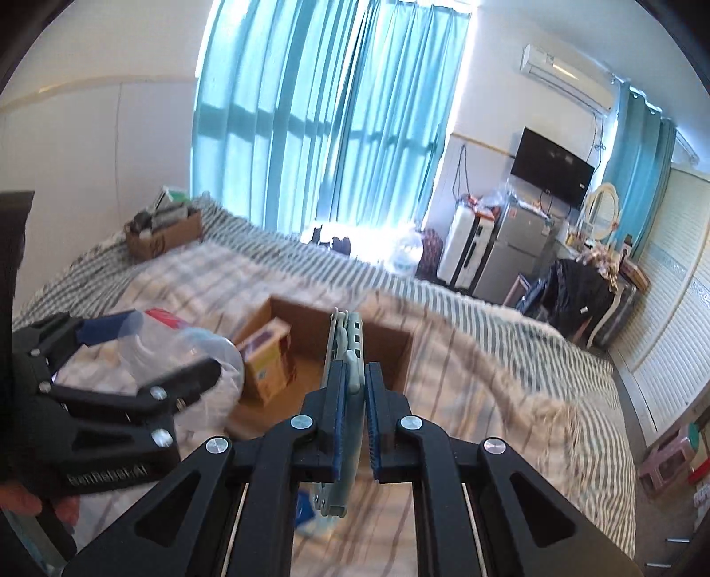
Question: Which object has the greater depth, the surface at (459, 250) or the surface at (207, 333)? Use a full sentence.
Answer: Checking the surface at (459, 250) against the surface at (207, 333), the farther from the camera turns out to be the surface at (459, 250).

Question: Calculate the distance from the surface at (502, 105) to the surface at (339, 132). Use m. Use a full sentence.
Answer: A string stretched from the surface at (502, 105) to the surface at (339, 132) would measure 1.41 metres.

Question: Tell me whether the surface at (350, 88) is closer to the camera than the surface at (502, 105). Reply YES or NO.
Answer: NO

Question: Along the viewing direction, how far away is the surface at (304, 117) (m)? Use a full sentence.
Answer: The surface at (304, 117) is at a depth of 1.50 metres.

